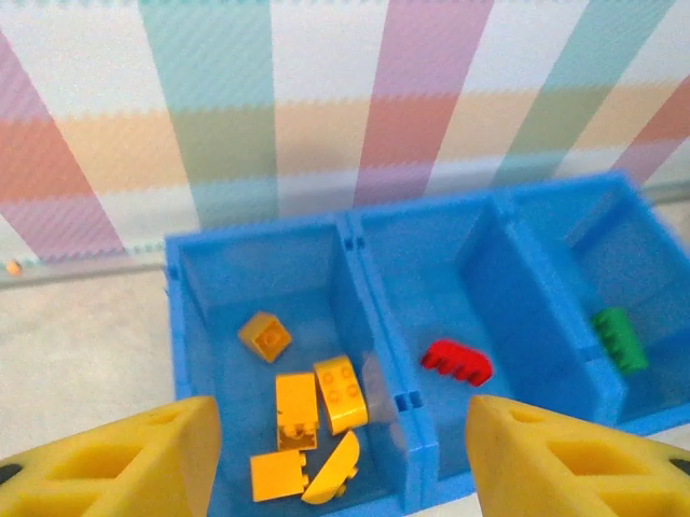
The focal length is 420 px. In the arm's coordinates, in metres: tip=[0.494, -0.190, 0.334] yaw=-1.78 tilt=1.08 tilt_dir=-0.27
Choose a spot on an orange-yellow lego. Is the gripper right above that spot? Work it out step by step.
Orange-yellow lego: at (343, 399)
Spot straight below the gripper: below the image
Gap right in the image ≈ 0.033 m
Gap up in the image ≈ 0.087 m
Image right, in the arm's axes = (cos(yaw), sin(yaw)) = (cos(-1.78), sin(-1.78)) = (-0.208, -0.978)
Image up, in the arm's axes = (-sin(yaw), cos(yaw)) = (0.978, -0.208)
Move = gap right × image right + gap up × image up = 0.033 × (-0.208, -0.978) + 0.087 × (0.978, -0.208) = (0.078, -0.050) m
New position = tip + move = (0.494, -0.190) + (0.078, -0.050) = (0.572, -0.240) m
Length of the move = √(0.078² + (-0.050)²) = 0.093 m
Lined up (within 0.02 m)? 0.093 ≥ 0.02, so no
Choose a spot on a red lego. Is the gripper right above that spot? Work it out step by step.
Red lego: at (451, 358)
Spot straight below the gripper: below the image
Gap right in the image ≈ 0.134 m
Gap up in the image ≈ 0.128 m
Image right, in the arm's axes = (cos(yaw), sin(yaw)) = (cos(-1.78), sin(-1.78)) = (-0.208, -0.978)
Image up, in the arm's axes = (-sin(yaw), cos(yaw)) = (0.978, -0.208)
Move = gap right × image right + gap up × image up = 0.134 × (-0.208, -0.978) + 0.128 × (0.978, -0.208) = (0.097, -0.158) m
New position = tip + move = (0.494, -0.190) + (0.097, -0.158) = (0.591, -0.348) m
Length of the move = √(0.097² + (-0.158)²) = 0.185 m
Lined up (within 0.02 m)? 0.185 ≥ 0.02, so no
